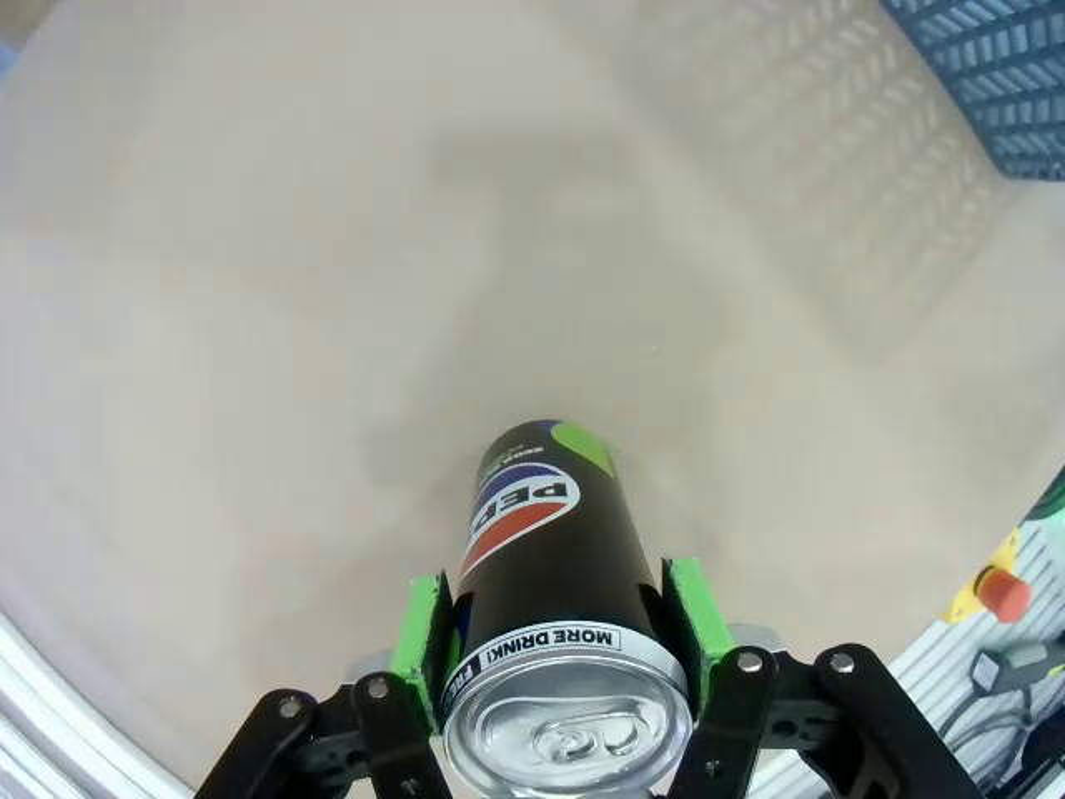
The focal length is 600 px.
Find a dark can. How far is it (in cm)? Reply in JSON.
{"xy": [563, 703], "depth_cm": 10.5}
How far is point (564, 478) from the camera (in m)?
0.177
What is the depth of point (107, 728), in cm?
27.7
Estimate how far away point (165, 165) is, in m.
0.209
